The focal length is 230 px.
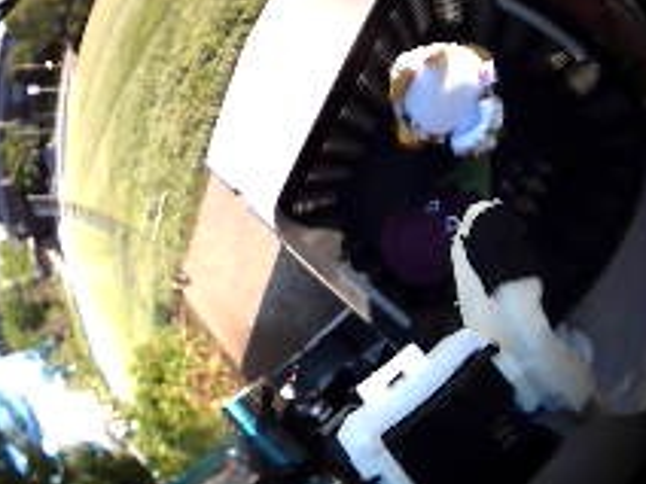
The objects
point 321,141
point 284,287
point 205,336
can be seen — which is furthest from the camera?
point 205,336

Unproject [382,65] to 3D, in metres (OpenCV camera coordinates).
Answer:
(0.072, -0.189, 0.210)

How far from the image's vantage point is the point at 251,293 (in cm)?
134.3

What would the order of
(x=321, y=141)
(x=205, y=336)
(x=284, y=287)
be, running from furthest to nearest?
(x=205, y=336) → (x=284, y=287) → (x=321, y=141)

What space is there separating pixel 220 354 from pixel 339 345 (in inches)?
61.50

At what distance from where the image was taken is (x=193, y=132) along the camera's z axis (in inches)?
48.50

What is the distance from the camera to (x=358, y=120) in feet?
0.826

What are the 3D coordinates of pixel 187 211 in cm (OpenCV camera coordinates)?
(-95.5, -21.7, 144.9)

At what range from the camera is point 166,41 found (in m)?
1.180

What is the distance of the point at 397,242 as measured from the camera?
0.266 metres

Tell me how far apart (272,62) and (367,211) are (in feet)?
1.056

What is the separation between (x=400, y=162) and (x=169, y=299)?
8.206 ft

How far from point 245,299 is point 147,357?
3.675ft

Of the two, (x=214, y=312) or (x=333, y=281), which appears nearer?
(x=333, y=281)

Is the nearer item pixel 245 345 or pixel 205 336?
pixel 245 345

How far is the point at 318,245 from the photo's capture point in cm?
28.1

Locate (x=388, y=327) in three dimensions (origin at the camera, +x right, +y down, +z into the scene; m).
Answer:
(0.070, 0.088, 0.233)

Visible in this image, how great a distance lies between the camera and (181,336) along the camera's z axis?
5.744 feet

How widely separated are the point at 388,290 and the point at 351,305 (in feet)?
0.238

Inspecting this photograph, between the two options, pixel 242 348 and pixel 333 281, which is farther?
pixel 242 348

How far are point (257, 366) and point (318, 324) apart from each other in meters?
0.774

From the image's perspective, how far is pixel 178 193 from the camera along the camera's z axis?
145.4 cm

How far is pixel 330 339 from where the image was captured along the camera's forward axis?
2.245 feet
